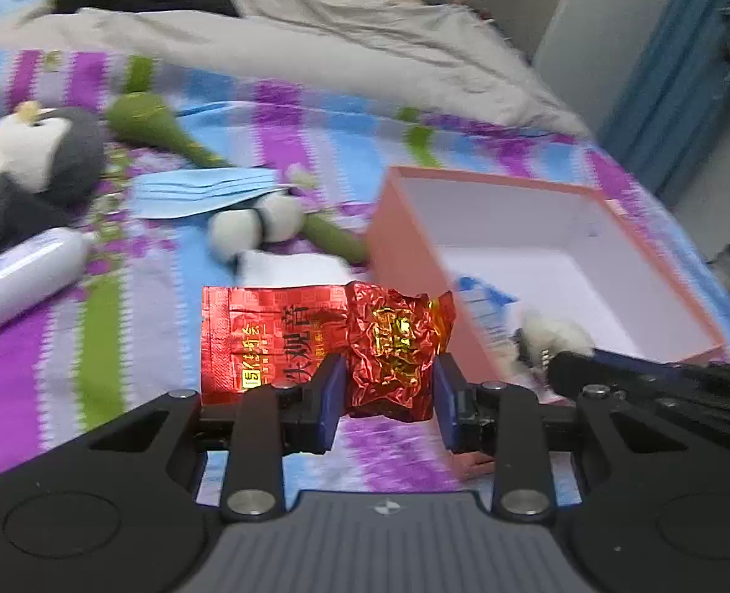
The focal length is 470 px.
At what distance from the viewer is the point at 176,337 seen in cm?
41.6

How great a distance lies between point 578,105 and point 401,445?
2.35 metres

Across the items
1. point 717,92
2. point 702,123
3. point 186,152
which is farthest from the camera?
point 702,123

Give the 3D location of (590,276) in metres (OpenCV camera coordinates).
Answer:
(0.337, -0.026, 0.639)

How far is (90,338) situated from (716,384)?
468 millimetres

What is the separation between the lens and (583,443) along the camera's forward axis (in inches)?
3.37

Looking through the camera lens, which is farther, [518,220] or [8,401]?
[518,220]

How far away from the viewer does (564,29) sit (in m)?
1.74

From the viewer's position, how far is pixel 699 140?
1822mm

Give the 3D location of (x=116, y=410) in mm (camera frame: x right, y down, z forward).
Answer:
(-206, 98, 340)

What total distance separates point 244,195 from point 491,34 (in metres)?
1.15

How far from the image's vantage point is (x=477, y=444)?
0.10m

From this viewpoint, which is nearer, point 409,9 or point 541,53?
point 409,9

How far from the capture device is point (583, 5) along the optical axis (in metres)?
1.65

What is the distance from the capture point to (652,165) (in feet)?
6.80

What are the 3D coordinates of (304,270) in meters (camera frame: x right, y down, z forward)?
(-0.065, -0.028, 0.494)

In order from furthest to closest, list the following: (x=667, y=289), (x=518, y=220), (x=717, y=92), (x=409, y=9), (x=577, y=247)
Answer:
(x=717, y=92)
(x=409, y=9)
(x=577, y=247)
(x=518, y=220)
(x=667, y=289)

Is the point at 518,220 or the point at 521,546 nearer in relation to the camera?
the point at 521,546

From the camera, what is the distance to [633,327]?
566 millimetres

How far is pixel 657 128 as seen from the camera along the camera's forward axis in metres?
2.01

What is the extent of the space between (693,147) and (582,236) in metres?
1.94

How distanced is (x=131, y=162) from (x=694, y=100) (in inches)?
96.88

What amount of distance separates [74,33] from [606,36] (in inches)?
89.60
